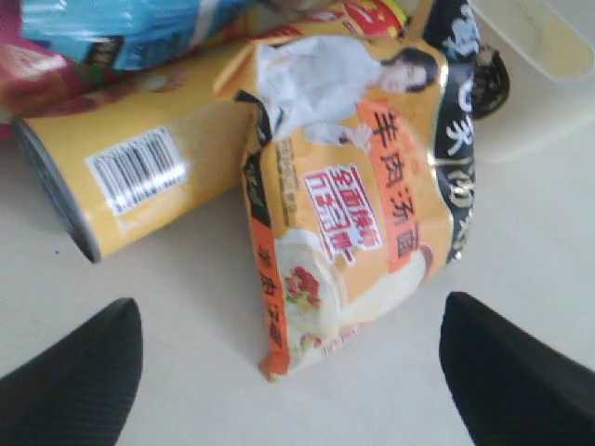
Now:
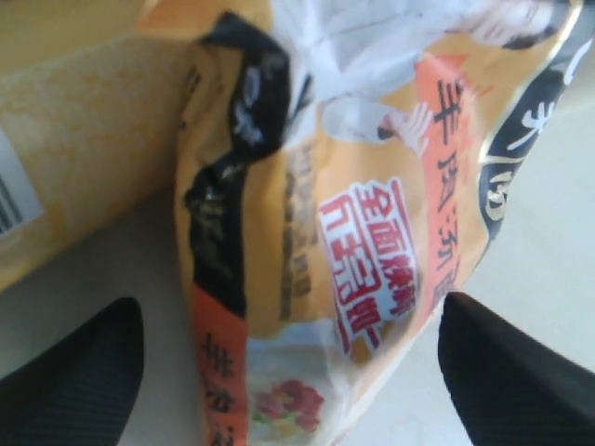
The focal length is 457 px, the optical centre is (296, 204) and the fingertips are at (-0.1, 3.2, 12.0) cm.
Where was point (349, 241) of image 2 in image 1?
[328, 197]
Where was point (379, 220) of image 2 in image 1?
[346, 188]
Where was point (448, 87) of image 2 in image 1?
[383, 116]
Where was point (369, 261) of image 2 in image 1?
[342, 210]
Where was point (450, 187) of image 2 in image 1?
[397, 174]
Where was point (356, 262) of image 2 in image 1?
[333, 210]
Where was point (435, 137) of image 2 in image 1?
[376, 143]
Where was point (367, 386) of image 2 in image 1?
[355, 294]
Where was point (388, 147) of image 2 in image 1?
[346, 147]
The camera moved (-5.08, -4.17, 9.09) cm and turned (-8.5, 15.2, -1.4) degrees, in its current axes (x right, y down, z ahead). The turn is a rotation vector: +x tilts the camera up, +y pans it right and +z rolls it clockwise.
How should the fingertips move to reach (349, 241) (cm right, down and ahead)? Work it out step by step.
Same point in image 1: (328, 197)
Lens distortion: small
Corrected for the turn = (328, 197) rotated by (8.5, -15.2, 1.4) degrees = (206, 127)
Shift in x = 206 − 349 = -143 px
Pixels from centre = 206 − 296 = -90 px
Depth = (focal length × move right − pixels from centre × move ahead) ÷ shift = (457 × (-5.08) − (-90) × 9.09) ÷ (-143) = (-2321.56 − (-818.1)) ÷ (-143) = -1503.46 ÷ (-143) = 10.5 cm
Right of the camera = (x − centre x) × depth ÷ focal length = (349 − 296) × 10.5 ÷ 457 = 1.2 cm
Down from the camera = (y − centre y) × depth ÷ focal length = (241 − 204) × 10.5 ÷ 457 = 0.9 cm
Offset = (right, down, depth) − fingertips = (1.2, 0.9, 10.5) − (-0.1, 3.2, 12.0) = (1.3, -2.3, -1.5) cm
Between the fingers? no
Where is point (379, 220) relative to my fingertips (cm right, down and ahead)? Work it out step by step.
Same point in image 1: (346, 188)
Lens distortion: small
Corrected for the turn = (346, 188) rotated by (8.5, -15.2, 1.4) degrees = (225, 118)
Shift in x = 225 − 379 = -154 px
Pixels from centre = 225 − 296 = -71 px
Depth = (focal length × move right − pixels from centre × move ahead) ÷ shift = (457 × (-5.08) − (-71) × 9.09) ÷ (-154) = (-2321.56 − (-645.39)) ÷ (-154) = -1676.17 ÷ (-154) = 10.9 cm
Right of the camera = (x − centre x) × depth ÷ focal length = (379 − 296) × 10.9 ÷ 457 = 2.0 cm
Down from the camera = (y − centre y) × depth ÷ focal length = (220 − 204) × 10.9 ÷ 457 = 0.4 cm
Offset = (right, down, depth) − fingertips = (2.0, 0.4, 10.9) − (-0.1, 3.2, 12.0) = (2.1, -2.8, -1.1) cm
Between the fingers? no
